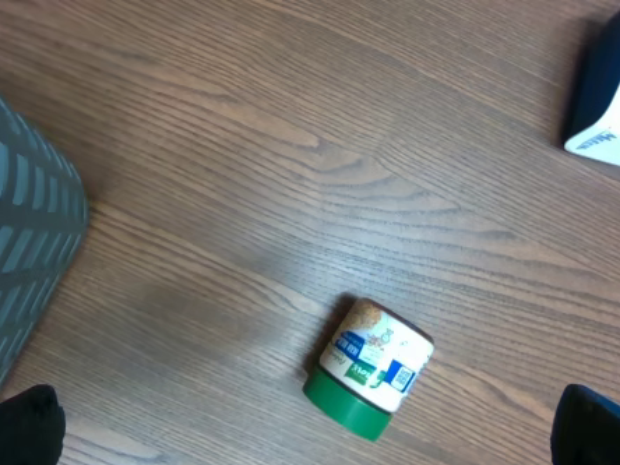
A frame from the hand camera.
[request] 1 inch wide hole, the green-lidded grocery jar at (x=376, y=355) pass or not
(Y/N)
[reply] N
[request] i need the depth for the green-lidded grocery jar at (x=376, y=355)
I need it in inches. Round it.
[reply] 12
